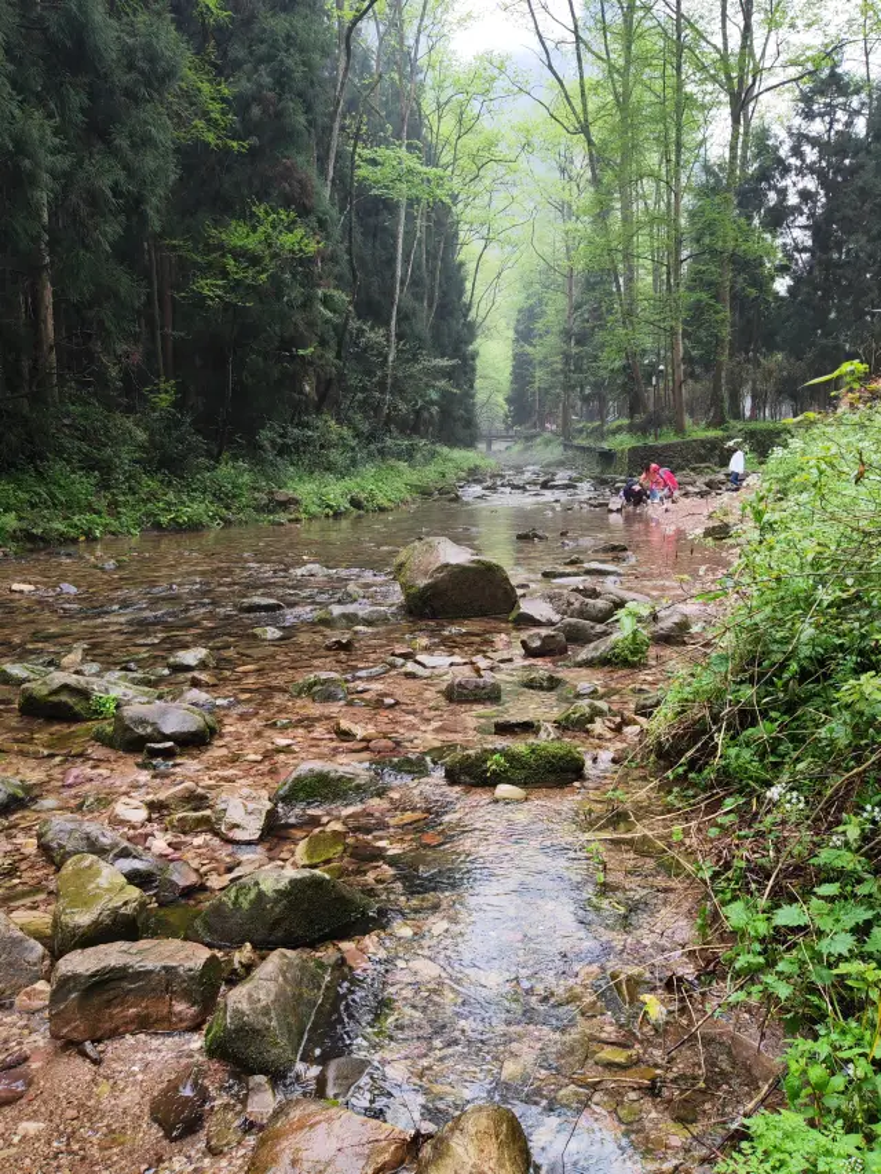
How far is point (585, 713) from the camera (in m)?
4.42
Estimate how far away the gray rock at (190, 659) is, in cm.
597.7
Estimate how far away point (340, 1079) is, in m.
1.94
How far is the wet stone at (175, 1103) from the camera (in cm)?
186.4
